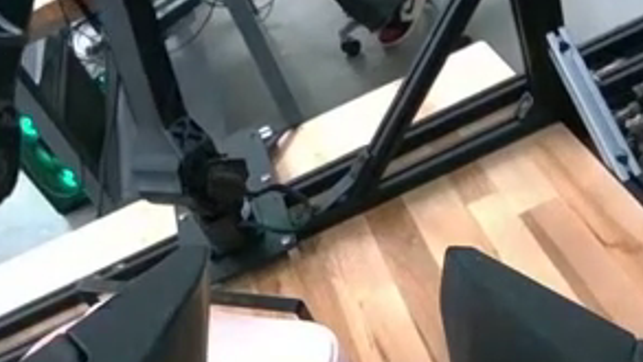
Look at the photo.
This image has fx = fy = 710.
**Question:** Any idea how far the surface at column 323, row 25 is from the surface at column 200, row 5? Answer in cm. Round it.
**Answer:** 59 centimeters.

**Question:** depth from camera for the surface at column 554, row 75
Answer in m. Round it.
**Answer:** 0.73 meters.

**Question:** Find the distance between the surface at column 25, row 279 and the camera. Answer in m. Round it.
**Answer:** 0.90 meters.

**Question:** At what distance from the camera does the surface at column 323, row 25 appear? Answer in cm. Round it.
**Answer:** 292 centimeters.

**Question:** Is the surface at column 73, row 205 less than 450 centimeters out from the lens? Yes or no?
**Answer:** Yes.

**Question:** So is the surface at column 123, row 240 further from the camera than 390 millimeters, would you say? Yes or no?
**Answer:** Yes.

